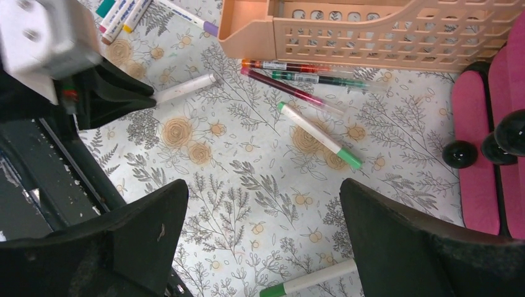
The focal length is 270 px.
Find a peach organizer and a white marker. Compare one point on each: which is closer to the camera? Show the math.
Peach organizer: at (429, 35), depth ≈ 25.6 cm
White marker: at (296, 117), depth ≈ 32.6 cm
Compare the depths: 25.6 < 32.6
Closer to the camera: peach organizer
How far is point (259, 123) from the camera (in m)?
0.340
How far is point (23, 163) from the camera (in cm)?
36.2
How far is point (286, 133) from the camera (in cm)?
33.5
